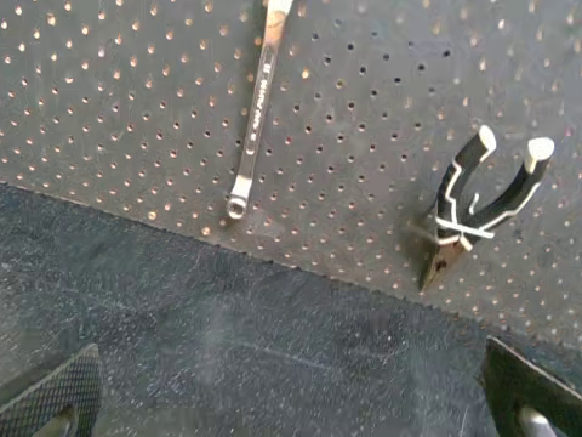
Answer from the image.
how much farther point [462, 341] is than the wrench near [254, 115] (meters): 0.056
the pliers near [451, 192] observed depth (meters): 0.274
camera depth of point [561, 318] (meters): 0.359
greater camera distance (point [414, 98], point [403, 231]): point [403, 231]
